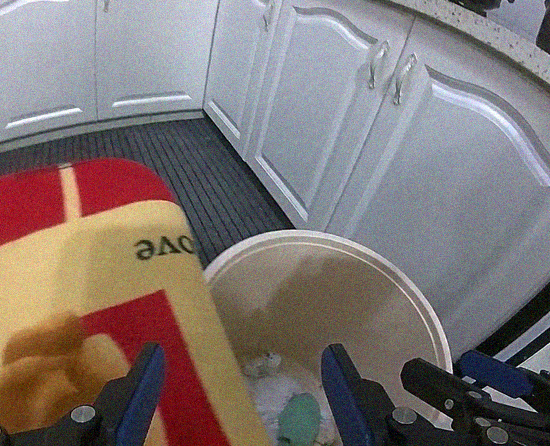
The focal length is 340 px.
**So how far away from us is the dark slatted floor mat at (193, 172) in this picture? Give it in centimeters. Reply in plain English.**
I'd estimate 115.8 cm.

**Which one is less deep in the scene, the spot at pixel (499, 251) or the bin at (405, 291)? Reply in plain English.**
The bin at (405, 291) is the nearer one.

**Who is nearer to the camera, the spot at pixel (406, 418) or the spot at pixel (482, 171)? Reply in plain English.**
The spot at pixel (406, 418), I think.

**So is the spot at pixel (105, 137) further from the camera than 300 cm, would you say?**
No.

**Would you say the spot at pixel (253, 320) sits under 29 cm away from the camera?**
No.

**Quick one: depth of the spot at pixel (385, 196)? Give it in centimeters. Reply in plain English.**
Around 66.5 cm.

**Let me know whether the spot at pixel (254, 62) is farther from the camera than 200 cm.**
No.

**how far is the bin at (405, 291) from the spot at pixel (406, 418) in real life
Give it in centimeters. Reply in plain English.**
Approximately 30.4 cm.

